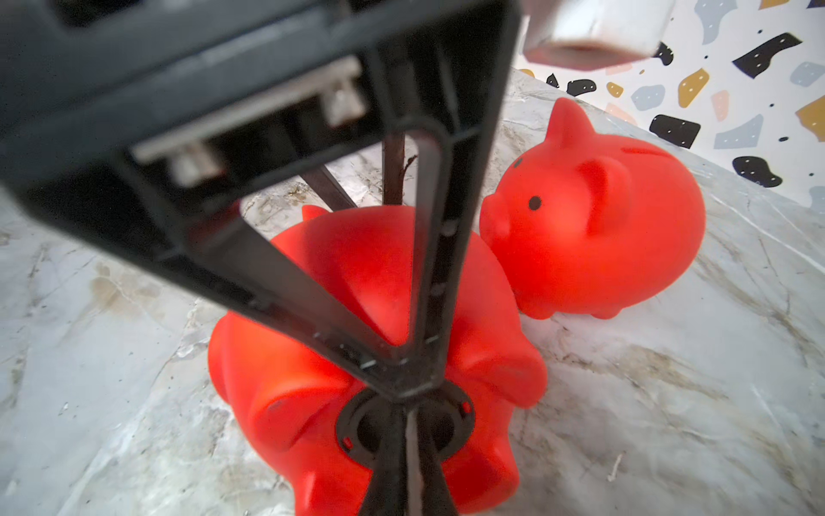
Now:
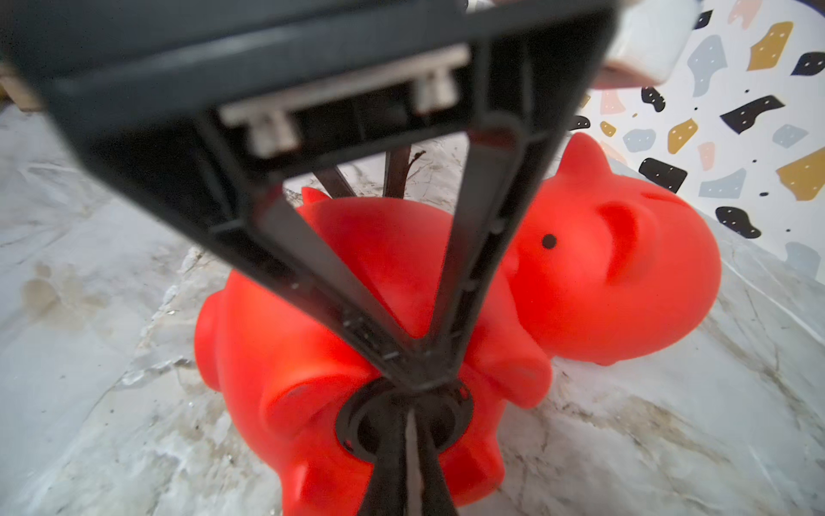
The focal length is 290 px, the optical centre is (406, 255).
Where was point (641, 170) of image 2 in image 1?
[651, 128]
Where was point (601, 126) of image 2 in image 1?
[608, 87]
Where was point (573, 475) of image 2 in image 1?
[572, 414]
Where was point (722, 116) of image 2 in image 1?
[734, 62]
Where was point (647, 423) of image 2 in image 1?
[646, 368]
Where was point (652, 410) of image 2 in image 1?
[652, 357]
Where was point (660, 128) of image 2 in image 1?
[669, 82]
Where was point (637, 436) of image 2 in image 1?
[635, 379]
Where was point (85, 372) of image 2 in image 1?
[147, 349]
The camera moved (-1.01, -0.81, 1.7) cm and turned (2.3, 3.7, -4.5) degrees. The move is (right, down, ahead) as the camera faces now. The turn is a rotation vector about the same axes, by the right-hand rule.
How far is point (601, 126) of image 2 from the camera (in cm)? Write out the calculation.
Same point in image 1: (608, 87)
Lens distortion: small, but non-square pixels can throw off triangulation
Depth ≈ 46.2 cm
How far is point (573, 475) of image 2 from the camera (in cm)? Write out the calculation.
Same point in image 1: (572, 414)
Lens distortion: small, but non-square pixels can throw off triangulation
Depth ≈ 15.1 cm
